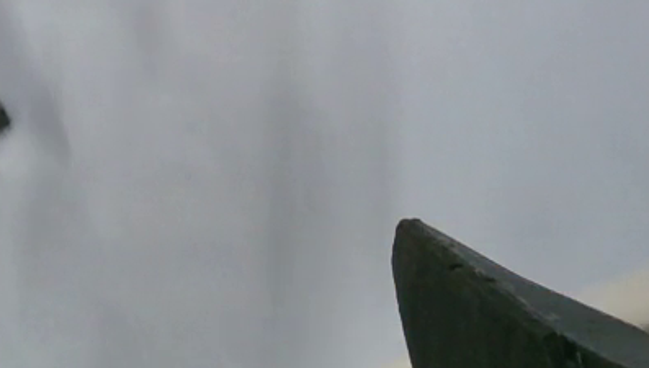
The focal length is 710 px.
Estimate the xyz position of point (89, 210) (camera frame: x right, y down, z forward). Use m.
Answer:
(-0.115, 0.013, 0.335)

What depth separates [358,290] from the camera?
1.035 feet

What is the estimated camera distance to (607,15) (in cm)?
31.6

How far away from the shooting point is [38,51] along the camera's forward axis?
0.35 metres

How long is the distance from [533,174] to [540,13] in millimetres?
69

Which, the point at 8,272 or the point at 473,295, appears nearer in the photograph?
the point at 473,295

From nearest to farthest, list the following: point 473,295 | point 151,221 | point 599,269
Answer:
1. point 473,295
2. point 599,269
3. point 151,221

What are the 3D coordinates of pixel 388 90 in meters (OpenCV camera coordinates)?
(0.027, -0.042, 0.324)

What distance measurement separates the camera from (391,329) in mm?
312

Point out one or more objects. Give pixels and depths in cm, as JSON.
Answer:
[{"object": "white sheet", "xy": [290, 36], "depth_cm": 33.2}]

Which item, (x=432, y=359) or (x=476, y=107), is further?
(x=476, y=107)

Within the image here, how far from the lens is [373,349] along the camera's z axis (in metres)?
0.31

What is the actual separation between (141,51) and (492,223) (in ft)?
0.59

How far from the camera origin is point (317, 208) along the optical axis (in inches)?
12.66

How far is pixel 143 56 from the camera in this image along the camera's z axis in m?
0.34

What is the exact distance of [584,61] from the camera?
0.32 m

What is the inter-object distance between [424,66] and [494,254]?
0.09 meters

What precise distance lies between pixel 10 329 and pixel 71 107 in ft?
0.38
